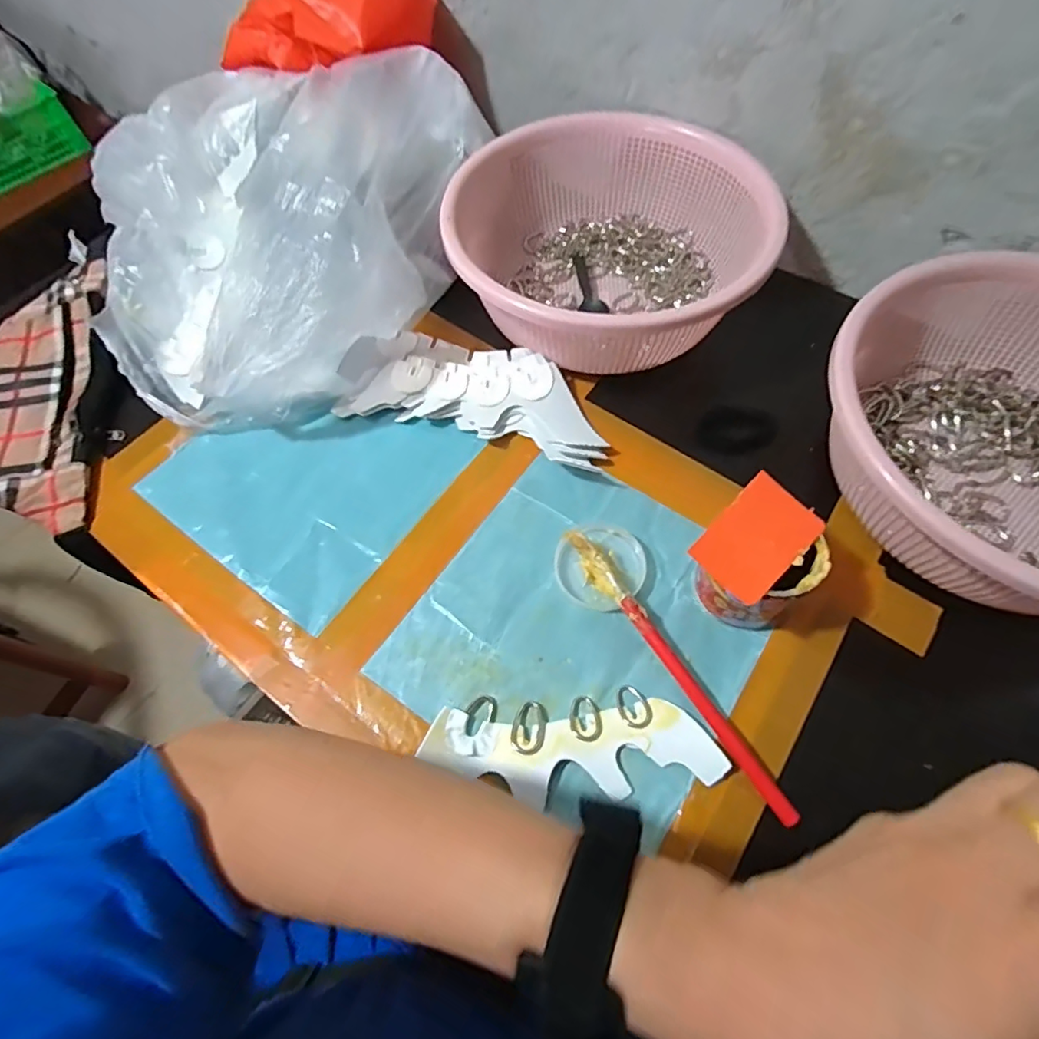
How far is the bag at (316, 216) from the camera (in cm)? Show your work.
Opposite edges: (102, 140), (490, 140)
Real size ~ 35.4 cm
Size in the image = 490 - 102 = 388 px
Focal length ~ 550 px
Depth = focal length * real size / size in the image = 550 * 35.4 / 388 = 50.2 cm
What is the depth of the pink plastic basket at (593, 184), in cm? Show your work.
Opposite edges: (440, 234), (788, 234)
Real size ~ 31.8 cm
Size in the image = 788 - 440 = 348 px
Depth = focal length * real size / size in the image = 550 * 31.8 / 348 = 50.3 cm
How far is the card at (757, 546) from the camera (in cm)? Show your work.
Opposite edges: (793, 497), (716, 583)
Real size ~ 7.3 cm
Size in the image = sqrt((793 - 716)**2 + (583 - 497)**2) = 115 px
Depth = focal length * real size / size in the image = 550 * 7.3 / 115 = 34.9 cm
